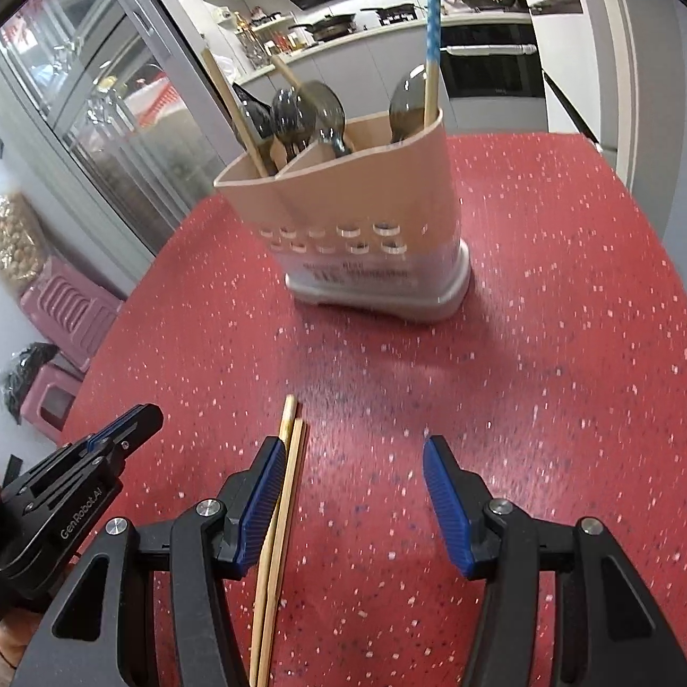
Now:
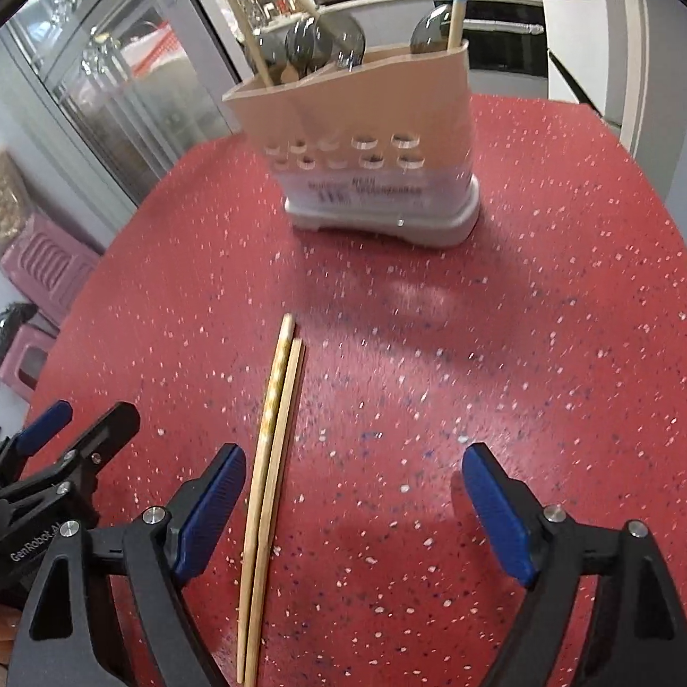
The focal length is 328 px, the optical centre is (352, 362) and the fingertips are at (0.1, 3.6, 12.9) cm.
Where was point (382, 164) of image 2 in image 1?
[367, 250]
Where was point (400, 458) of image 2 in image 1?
[388, 529]
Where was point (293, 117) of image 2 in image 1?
[280, 207]
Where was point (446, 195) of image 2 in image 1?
[431, 275]
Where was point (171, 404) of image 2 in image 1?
[189, 471]
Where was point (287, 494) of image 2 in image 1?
[291, 557]
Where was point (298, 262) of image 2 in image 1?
[299, 338]
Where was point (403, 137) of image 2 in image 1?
[383, 226]
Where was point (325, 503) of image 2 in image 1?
[324, 565]
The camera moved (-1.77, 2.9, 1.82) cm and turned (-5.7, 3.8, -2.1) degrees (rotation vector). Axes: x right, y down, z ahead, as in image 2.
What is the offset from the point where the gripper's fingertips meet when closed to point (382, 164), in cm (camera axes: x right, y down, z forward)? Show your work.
Match in image 1: (367, 250)
Lens distortion: too large to triangulate
Depth by eye ~ 16.4 cm
Right of the camera ~ 1.8 cm
Down from the camera ~ -11.5 cm
From the fingertips = (right, down, depth) - fingertips = (1.8, -11.5, 16.4) - (0.1, 3.6, 12.9) = (1.7, -15.1, 3.5) cm
Between the fingers? no
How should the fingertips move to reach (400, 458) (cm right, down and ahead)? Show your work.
Match in image 1: (388, 529)
Lens distortion: significant, but it mostly cancels in the depth
Without the rotation = (388, 529) rotated by (5.7, -3.8, 2.1) degrees = (360, 490)
Parallax in x = 360 - 400 = -40 px
Pixels from centre = 360 - 352 = 8 px
Depth = (focal length * move right - pixels from centre * move ahead) / parallax = (328 * (-1.77) - 8 * 1.82) / (-40) = (-580.56 - 14.56) / (-40) = -595.12 / (-40) = 14.9 cm
Right of the camera ~ 2.3 cm
Down from the camera ~ 4.5 cm
From the fingertips = (right, down, depth) - fingertips = (2.3, 4.5, 14.9) - (0.1, 3.6, 12.9) = (2.2, 0.9, 2.0) cm
Between the fingers? no
